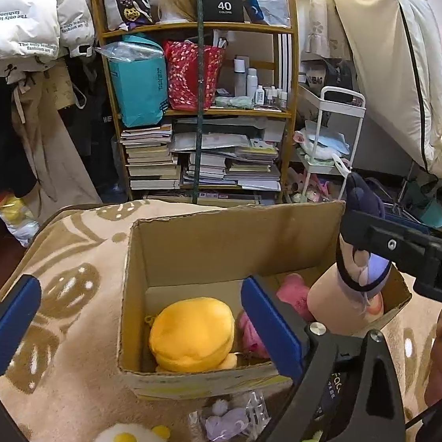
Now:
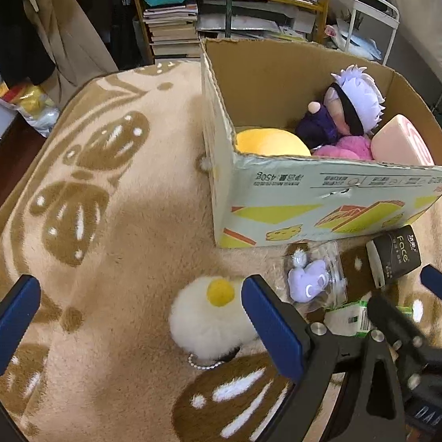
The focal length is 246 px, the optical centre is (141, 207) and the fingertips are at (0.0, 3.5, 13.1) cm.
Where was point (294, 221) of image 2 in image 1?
[199, 391]
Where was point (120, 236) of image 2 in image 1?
[63, 380]
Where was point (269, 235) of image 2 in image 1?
[182, 396]
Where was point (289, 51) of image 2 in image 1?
[225, 219]
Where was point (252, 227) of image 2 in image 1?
[160, 394]
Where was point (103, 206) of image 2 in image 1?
[53, 350]
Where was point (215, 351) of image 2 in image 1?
out of view
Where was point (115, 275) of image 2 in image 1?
[58, 408]
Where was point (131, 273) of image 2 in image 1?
[70, 409]
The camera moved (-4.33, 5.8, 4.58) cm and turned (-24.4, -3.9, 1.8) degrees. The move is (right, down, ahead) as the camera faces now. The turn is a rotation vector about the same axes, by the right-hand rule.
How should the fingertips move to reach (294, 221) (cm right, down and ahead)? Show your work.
Match in image 1: (199, 391)
Lens distortion: too large to triangulate
Depth by eye ≈ 14.0 cm
Right of the camera ≈ 10.2 cm
Down from the camera ≈ 1.0 cm
Offset = (right, down, depth) - fingertips = (10.2, 1.0, 14.0) - (0.0, 3.5, 13.1) = (10.2, -2.5, 0.9) cm
Between the fingers? no
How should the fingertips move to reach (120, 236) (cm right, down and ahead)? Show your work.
Match in image 1: (63, 380)
Lens distortion: too large to triangulate
Depth by eye ≈ 22.2 cm
Right of the camera = (x - centre x) * depth / focal length = (120 - 141) * 22.2 / 246 = -1.9 cm
Down from the camera = (y - centre y) * depth / focal length = (236 - 207) * 22.2 / 246 = 2.6 cm
Offset = (right, down, depth) - fingertips = (-1.9, 2.6, 22.2) - (0.0, 3.5, 13.1) = (-1.9, -0.9, 9.1) cm
Between the fingers? no
